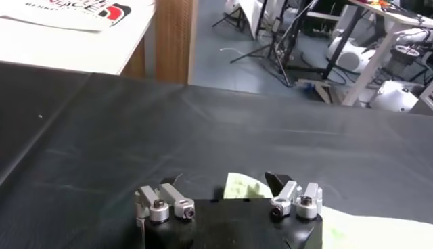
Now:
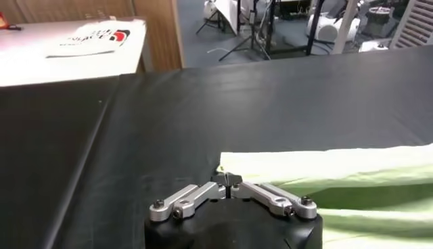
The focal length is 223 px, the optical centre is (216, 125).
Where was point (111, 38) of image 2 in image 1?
[102, 13]
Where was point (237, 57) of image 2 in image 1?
[250, 62]
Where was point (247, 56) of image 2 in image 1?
[261, 64]
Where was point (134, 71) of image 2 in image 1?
[117, 70]
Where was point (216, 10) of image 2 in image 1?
[238, 7]
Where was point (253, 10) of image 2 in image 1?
[279, 18]
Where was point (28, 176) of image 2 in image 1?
out of view
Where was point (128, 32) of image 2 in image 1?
[128, 9]
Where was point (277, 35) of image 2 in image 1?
[297, 50]
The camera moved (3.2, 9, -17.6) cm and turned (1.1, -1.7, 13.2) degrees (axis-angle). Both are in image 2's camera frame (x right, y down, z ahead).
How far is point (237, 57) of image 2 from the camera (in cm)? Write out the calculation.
Match in image 1: (250, 62)
Lens distortion: small
Corrected for the turn = (250, 62) rotated by (-1.1, 1.7, -13.2) degrees = (242, 59)
Parallax in x = 242 - 237 = 5 px, too small to triangulate
Estimated depth ≈ 244.2 cm
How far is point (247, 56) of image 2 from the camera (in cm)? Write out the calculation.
Match in image 1: (261, 64)
Lens distortion: small
Corrected for the turn = (261, 64) rotated by (-1.1, 1.7, -13.2) degrees = (253, 59)
Parallax in x = 253 - 247 = 6 px, too small to triangulate
Estimated depth ≈ 244.4 cm
